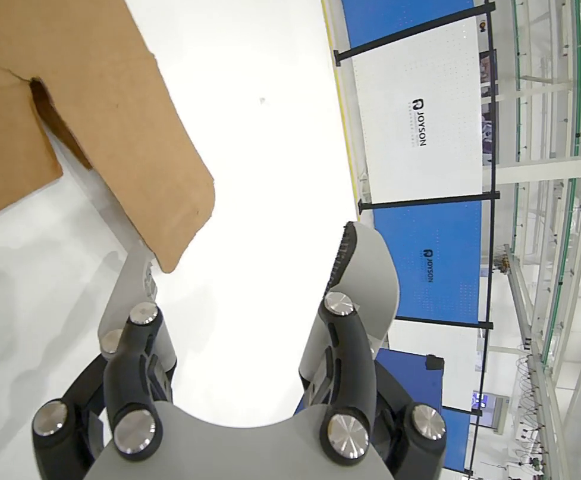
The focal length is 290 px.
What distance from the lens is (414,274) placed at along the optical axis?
11.552ft

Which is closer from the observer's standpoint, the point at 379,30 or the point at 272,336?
the point at 272,336

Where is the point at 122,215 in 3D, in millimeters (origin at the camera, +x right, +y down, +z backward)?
(-89, -12, -139)

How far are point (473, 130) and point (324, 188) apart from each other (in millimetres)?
2873

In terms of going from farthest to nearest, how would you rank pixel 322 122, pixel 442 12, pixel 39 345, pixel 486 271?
pixel 486 271, pixel 442 12, pixel 322 122, pixel 39 345

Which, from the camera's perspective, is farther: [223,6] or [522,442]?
[522,442]

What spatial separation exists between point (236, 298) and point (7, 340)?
13.9 cm

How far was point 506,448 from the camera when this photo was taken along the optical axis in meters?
5.057

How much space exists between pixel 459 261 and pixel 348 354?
361.7cm

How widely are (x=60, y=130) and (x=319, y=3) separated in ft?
1.363

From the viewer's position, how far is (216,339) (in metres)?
0.198

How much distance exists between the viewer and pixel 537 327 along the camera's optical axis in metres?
5.046

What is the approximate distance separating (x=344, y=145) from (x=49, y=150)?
1.310ft

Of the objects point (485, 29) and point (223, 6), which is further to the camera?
point (485, 29)

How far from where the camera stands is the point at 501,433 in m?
5.200

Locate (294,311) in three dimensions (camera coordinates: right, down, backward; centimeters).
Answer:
(-0.2, 7.6, -29.8)

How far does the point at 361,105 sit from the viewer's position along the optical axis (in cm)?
296.7

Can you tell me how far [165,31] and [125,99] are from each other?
6.1 cm

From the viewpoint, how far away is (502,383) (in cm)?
518.6

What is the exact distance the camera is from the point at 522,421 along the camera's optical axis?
5.054m

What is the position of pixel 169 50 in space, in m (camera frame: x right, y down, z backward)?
(-0.076, -0.118, -0.168)

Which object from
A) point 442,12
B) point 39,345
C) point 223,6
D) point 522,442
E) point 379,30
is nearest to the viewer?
point 39,345

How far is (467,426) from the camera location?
3.959 metres
